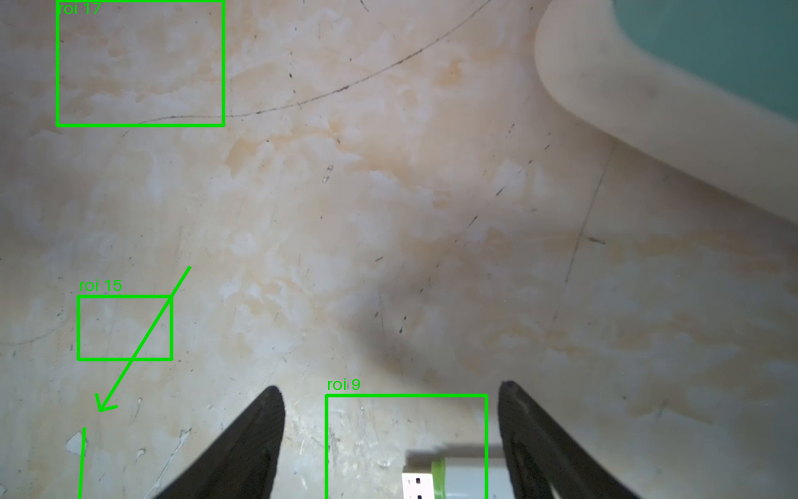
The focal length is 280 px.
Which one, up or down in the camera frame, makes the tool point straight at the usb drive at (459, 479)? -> Down
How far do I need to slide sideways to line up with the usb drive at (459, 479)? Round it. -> 3 centimeters right
